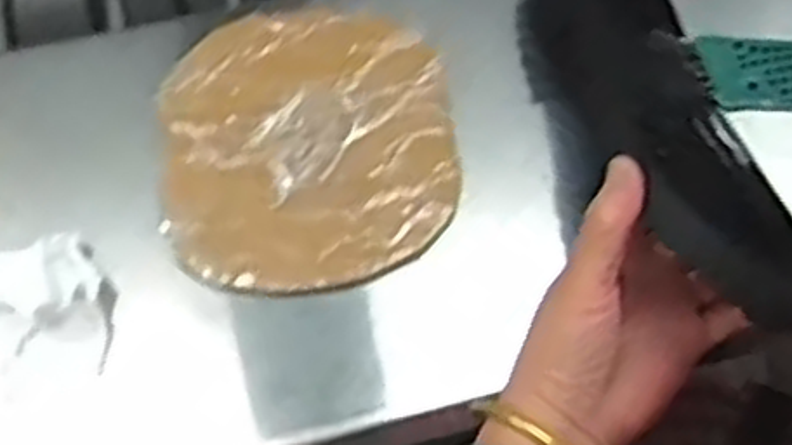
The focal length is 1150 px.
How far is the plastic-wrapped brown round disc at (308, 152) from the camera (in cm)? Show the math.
Opposite edges: (161, 156), (460, 156)
True size: about 14.8 cm
Apparent size = 460 - 161 = 299 px
Depth = focal length * true size / apparent size = 1150 * 14.8 / 299 = 56.9 cm
